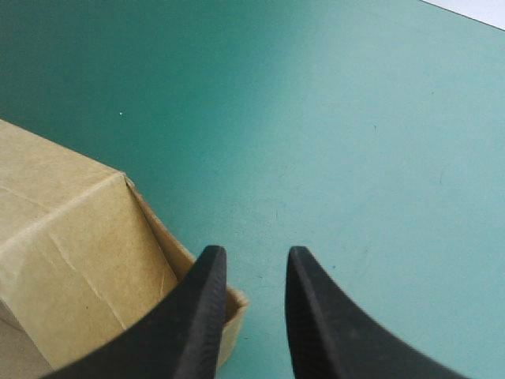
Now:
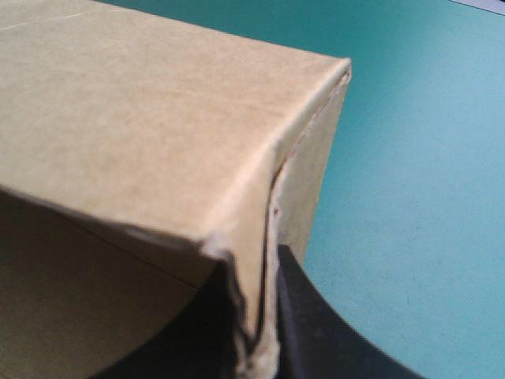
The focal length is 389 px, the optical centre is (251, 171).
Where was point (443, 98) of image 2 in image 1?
[304, 69]
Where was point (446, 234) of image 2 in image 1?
[298, 173]
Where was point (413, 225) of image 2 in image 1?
[278, 170]
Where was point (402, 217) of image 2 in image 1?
[271, 166]
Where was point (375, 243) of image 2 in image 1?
[254, 186]
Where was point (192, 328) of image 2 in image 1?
on the gripper
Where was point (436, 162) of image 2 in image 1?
[296, 122]
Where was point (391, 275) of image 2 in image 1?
[264, 205]
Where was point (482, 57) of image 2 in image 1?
[335, 28]
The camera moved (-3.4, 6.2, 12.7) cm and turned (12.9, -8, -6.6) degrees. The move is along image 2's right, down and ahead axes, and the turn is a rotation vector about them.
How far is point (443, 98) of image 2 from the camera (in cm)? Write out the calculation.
Same point in image 1: (304, 69)
Lens distortion: small
With the camera's turn undone = (304, 69) rotated by (-12.9, 8, 6.6) degrees = (365, 167)
Disparity in x = 365 - 443 = -78 px
Pixels from centre = 365 - 251 = 114 px
Depth = (focal length * move right - pixels from centre * move ahead) / disparity = (389 * (-3.4) - 114 * 12.7) / (-78) = (-1322.6 - 1447.8) / (-78) = -2770.4 / (-78) = 35.5 cm
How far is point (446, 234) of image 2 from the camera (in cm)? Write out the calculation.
Same point in image 1: (298, 173)
Lens distortion: small
With the camera's turn undone = (298, 173) rotated by (-12.9, 8, 6.6) degrees = (351, 273)
Disparity in x = 351 - 446 = -95 px
Pixels from centre = 351 - 251 = 100 px
Depth = (focal length * move right - pixels from centre * move ahead) / disparity = (389 * (-3.4) - 100 * 12.7) / (-95) = (-1322.6 - 1270) / (-95) = -2592.6 / (-95) = 27.3 cm
